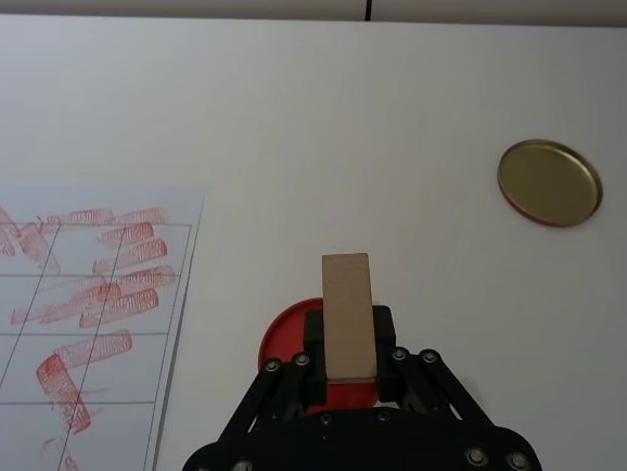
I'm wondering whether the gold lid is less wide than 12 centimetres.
Yes.

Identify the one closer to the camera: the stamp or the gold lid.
The stamp.

